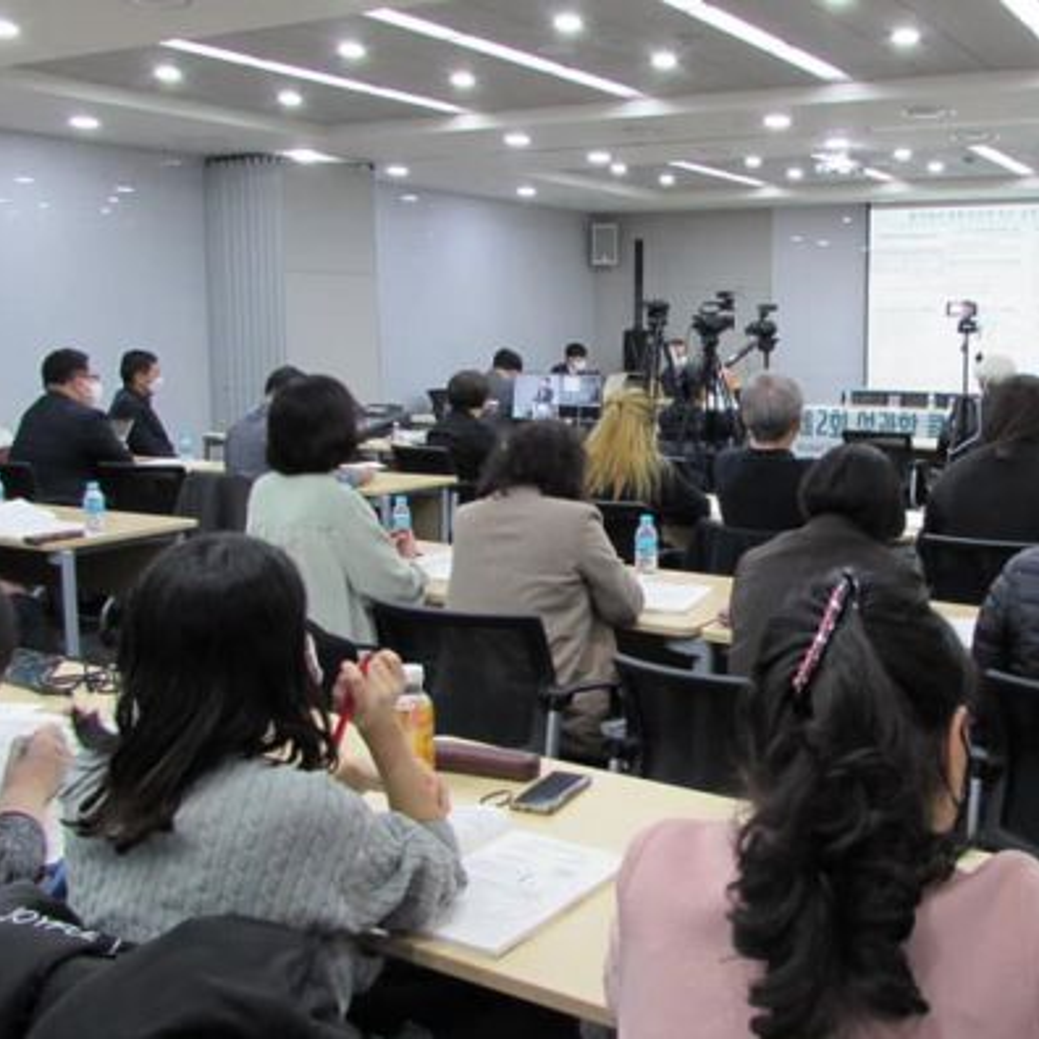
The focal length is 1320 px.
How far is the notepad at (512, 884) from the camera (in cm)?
180.8
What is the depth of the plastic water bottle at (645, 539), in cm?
432.8
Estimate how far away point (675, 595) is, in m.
3.82
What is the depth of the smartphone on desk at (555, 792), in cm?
215.4
